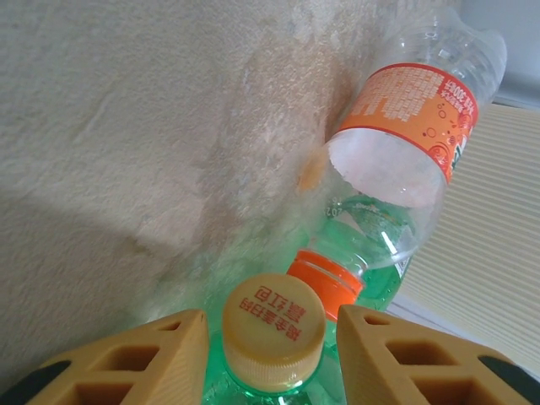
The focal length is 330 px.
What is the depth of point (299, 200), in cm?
16.9
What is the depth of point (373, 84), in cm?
15.5
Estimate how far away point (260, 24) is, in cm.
8.7
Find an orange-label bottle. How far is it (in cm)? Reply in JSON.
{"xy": [413, 101], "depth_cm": 13.8}
